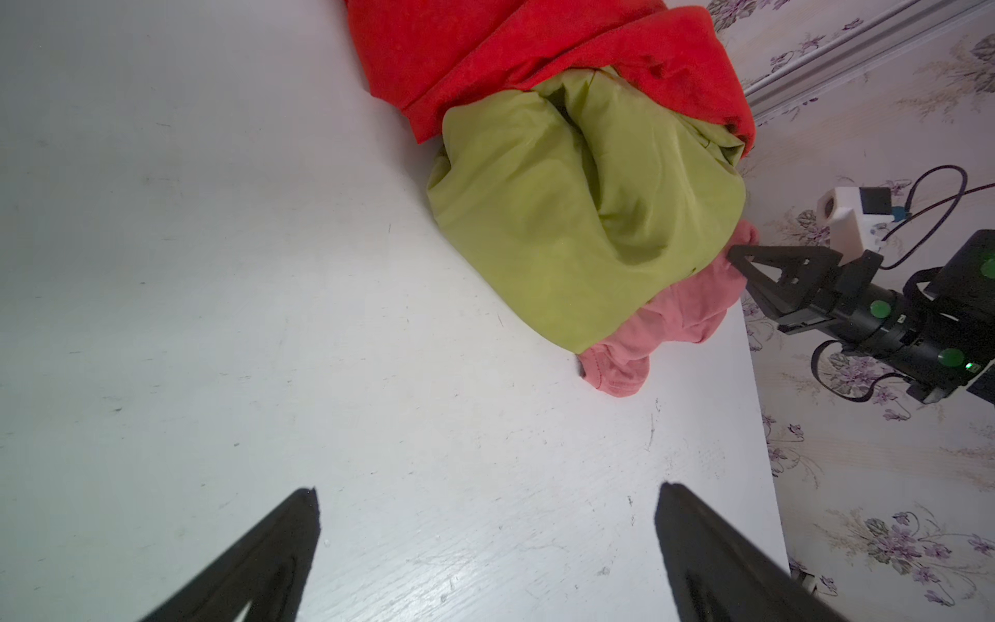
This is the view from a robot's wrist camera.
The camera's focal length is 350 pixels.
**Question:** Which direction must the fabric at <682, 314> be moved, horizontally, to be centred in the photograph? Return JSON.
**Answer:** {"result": "left"}

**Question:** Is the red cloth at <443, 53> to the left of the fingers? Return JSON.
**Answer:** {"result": true}

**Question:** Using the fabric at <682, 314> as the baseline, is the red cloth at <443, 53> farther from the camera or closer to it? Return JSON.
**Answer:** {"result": "closer"}

